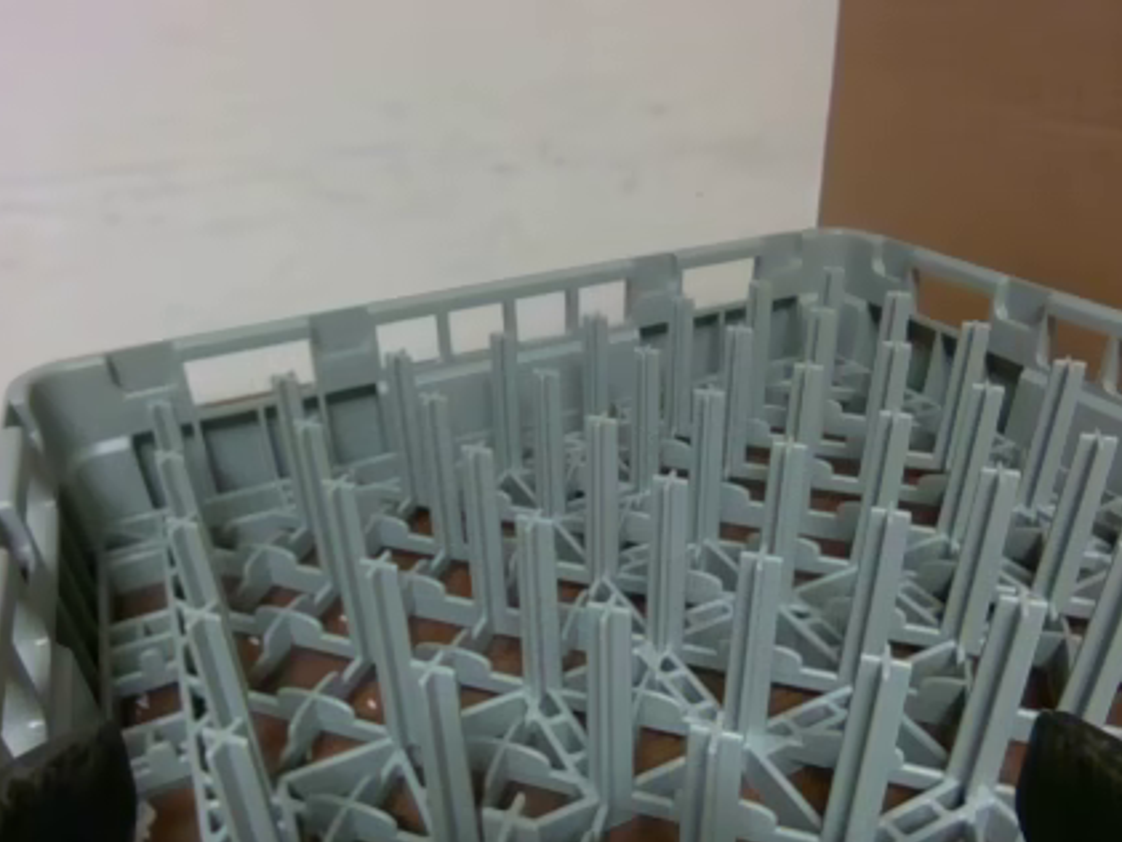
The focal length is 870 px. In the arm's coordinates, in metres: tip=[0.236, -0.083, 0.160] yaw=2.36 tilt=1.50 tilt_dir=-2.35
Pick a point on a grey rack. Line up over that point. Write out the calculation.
Grey rack: pixel (670, 568)
Where the gripper would land: below the picture
Gap right in the picture: about 0.027 m
Gap up in the picture: about 0.204 m
Picture right, in the arm's axes = (cos(yaw), sin(yaw)) = (cos(2.36), sin(2.36)) = (-0.710, 0.704)
Picture up, in the arm's axes = (-sin(yaw), cos(yaw)) = (-0.704, -0.710)
Move = gap right * picture right + gap up * picture up = 0.027 * (-0.710, 0.704) + 0.204 * (-0.704, -0.710) = (-0.163, -0.126) m
Target = tip + move = (0.236, -0.083) + (-0.163, -0.126) = (0.073, -0.209) m
Distance to move = sqrt((-0.163)^2 + (-0.126)^2) = 0.206 m
Lined up before the move (within 0.02 m)? 0.206 >= 0.02, so no
